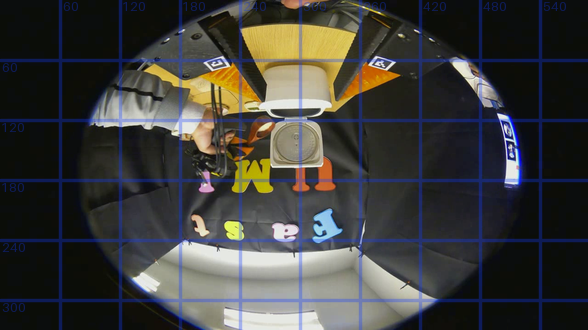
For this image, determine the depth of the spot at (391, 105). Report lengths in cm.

Approx. 70 centimetres.

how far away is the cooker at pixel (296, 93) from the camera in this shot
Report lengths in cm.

Approx. 35 centimetres.

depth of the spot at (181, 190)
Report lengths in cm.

Approx. 95 centimetres.

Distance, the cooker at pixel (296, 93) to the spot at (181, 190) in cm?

Approx. 123 centimetres.

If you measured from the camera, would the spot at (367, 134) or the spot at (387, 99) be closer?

The spot at (387, 99).

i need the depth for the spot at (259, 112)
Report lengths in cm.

Approx. 104 centimetres.

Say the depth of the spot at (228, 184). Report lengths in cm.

Approx. 103 centimetres.

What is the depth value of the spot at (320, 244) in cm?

Approx. 106 centimetres.

